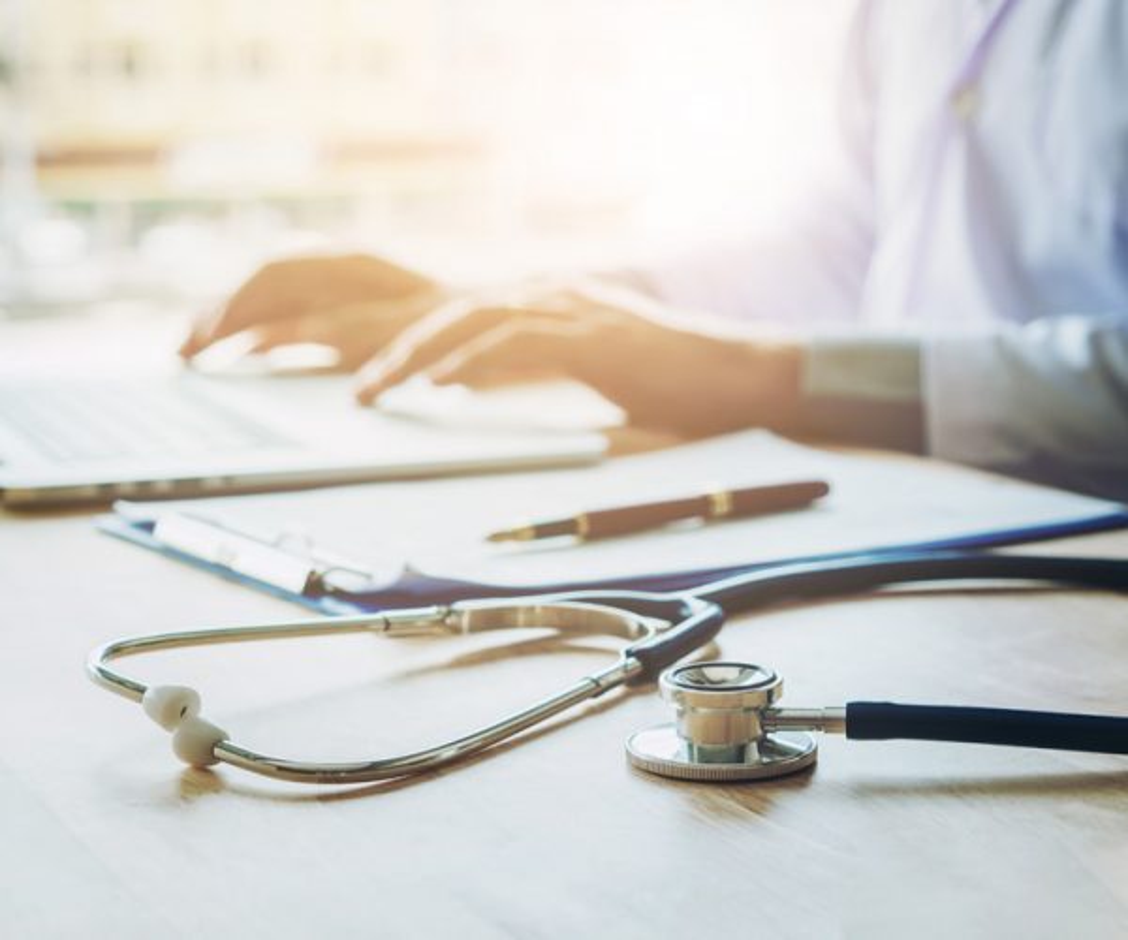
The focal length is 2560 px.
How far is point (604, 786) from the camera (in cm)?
64.3
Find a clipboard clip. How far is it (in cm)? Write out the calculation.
Location: (267, 557)
Endpoints: (153, 527), (393, 581)
Size in pixels = √((393 - 153)² + (581 - 527)²) = 246 px
Physical size ≈ 7.7 cm
Depth = focal length × physical size / size in pixels = 2560 × 7.7 / 246 = 80.1 cm
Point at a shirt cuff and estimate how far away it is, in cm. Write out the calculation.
Location: (863, 391)
Endpoints: (801, 373), (924, 410)
Size in pixels = √((924 - 801)² + (410 - 373)²) = 128 px
Physical size ≈ 5.3 cm
Depth = focal length × physical size / size in pixels = 2560 × 5.3 / 128 = 106.0 cm
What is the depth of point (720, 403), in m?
1.073
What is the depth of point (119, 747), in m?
0.665
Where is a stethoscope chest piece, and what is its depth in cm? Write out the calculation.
Location: (720, 728)
Endpoints: (634, 734), (813, 736)
Size in pixels = √((813 - 634)² + (736 - 734)²) = 179 px
Physical size ≈ 4.5 cm
Depth = focal length × physical size / size in pixels = 2560 × 4.5 / 179 = 64.4 cm
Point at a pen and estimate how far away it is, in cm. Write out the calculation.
Location: (672, 510)
Endpoints: (487, 536), (830, 487)
Size in pixels = √((830 - 487)² + (536 - 487)²) = 346 px
Physical size ≈ 11.8 cm
Depth = focal length × physical size / size in pixels = 2560 × 11.8 / 346 = 87.3 cm
